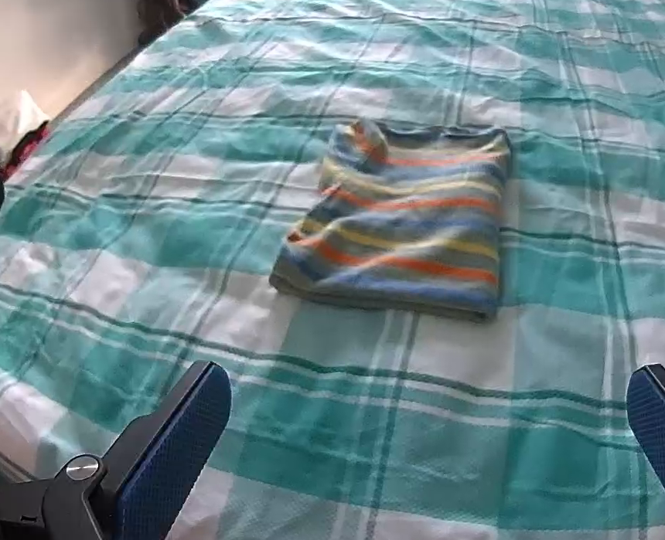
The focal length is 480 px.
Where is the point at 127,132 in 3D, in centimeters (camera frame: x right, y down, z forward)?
(-32.0, -19.8, 66.0)

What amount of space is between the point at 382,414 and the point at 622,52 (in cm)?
74.5

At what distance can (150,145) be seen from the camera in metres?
0.62

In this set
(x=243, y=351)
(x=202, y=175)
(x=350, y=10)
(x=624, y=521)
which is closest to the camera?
(x=624, y=521)

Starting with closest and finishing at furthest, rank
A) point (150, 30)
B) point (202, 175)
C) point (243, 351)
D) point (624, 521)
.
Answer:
1. point (624, 521)
2. point (243, 351)
3. point (202, 175)
4. point (150, 30)

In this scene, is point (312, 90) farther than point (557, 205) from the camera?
Yes

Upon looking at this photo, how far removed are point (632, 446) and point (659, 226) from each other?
0.811 feet

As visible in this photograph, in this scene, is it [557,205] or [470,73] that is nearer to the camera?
[557,205]

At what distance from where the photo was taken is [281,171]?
53.1cm

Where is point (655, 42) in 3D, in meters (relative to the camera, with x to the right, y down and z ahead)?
(0.594, -0.430, 0.671)

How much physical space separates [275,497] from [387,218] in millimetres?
258

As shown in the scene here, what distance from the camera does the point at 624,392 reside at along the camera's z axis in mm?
291

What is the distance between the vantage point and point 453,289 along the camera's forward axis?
0.37 m

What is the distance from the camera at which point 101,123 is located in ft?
2.29

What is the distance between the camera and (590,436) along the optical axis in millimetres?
276

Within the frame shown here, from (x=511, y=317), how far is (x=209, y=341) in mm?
243

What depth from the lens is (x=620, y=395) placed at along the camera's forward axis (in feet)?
0.95

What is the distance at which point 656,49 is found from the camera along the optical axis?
25.72 inches

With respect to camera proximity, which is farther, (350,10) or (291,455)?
(350,10)

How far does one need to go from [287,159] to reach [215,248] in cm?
15.2

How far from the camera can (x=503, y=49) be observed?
0.68 meters

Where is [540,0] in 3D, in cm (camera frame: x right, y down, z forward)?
(43.3, -58.8, 84.3)

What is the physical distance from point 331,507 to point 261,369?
0.384ft
